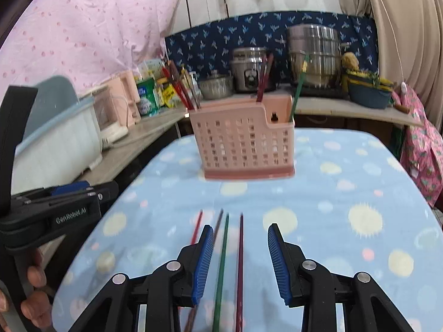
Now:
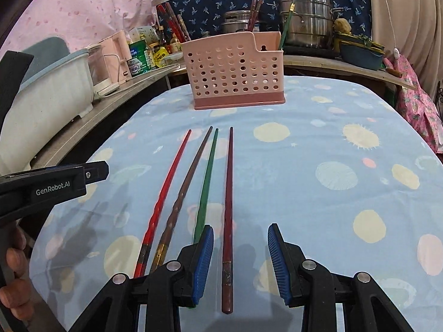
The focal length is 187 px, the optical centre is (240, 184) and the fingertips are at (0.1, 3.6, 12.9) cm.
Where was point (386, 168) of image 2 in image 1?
[383, 258]
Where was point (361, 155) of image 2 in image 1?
[362, 245]
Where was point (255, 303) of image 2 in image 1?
out of view
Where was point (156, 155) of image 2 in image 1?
[170, 237]
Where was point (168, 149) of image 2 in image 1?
[182, 232]
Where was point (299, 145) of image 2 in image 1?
[305, 239]
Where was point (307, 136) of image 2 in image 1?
[314, 226]
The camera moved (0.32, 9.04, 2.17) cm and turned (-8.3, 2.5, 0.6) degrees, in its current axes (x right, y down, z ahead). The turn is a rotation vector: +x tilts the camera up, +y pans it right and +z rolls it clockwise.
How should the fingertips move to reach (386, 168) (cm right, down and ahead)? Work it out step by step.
Match in image 1: (383, 258)
Lens distortion: too large to triangulate
Depth ≈ 18.2 cm
Right of the camera ≈ 18.4 cm
Down from the camera ≈ -2.0 cm
From the fingertips = (right, down, depth) − fingertips = (18.4, -2.0, 18.2) − (0.1, 3.6, 12.9) = (18.3, -5.6, 5.3) cm
If I closed now, would that point be between the fingertips? no
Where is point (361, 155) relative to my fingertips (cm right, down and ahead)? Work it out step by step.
Match in image 1: (362, 245)
Lens distortion: too large to triangulate
Depth ≈ 20.4 cm
Right of the camera ≈ 15.7 cm
Down from the camera ≈ -3.8 cm
From the fingertips = (right, down, depth) − fingertips = (15.7, -3.8, 20.4) − (0.1, 3.6, 12.9) = (15.6, -7.4, 7.5) cm
If I closed now, would that point be between the fingertips? no
